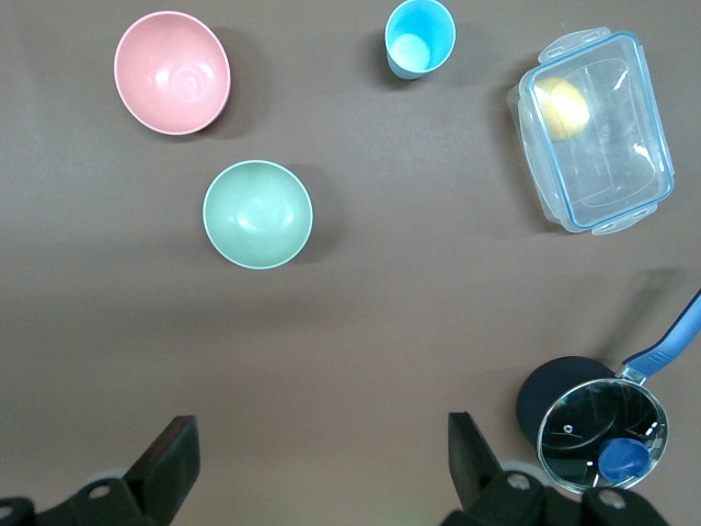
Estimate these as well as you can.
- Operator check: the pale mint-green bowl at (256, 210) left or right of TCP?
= left
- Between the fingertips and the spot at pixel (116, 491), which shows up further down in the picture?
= the spot at pixel (116, 491)
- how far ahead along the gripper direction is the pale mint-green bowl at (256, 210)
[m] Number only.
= 0.423
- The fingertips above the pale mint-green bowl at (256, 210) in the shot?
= no
